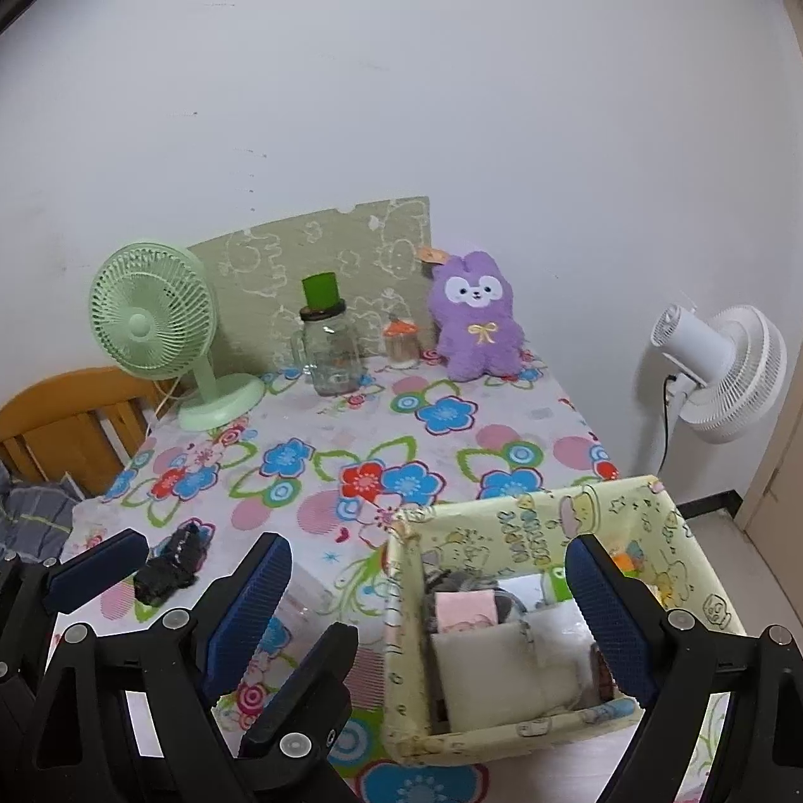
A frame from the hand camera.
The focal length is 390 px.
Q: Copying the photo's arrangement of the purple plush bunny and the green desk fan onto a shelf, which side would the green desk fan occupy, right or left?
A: left
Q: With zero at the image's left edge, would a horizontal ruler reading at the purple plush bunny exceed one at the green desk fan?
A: yes
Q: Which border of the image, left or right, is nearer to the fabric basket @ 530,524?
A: right
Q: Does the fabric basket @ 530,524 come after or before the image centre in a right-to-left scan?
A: before
